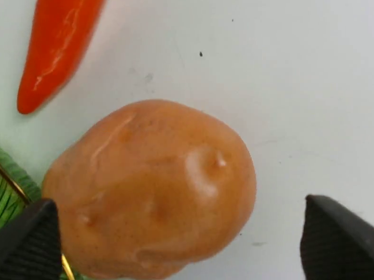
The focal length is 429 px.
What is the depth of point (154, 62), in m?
0.193
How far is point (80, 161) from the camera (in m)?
0.160
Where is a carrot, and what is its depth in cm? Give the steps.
Position in the image: (60, 25)
Edge pixels: (35, 7), (92, 32)
Size in the image = √((92 - 35)² + (32 - 7)²) = 62 px
Physical size ≈ 2.6 cm
Distance from the camera = focal length · physical size / size in the image = 429 · 2.6 / 62 = 18.0 cm
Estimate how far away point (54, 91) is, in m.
0.198
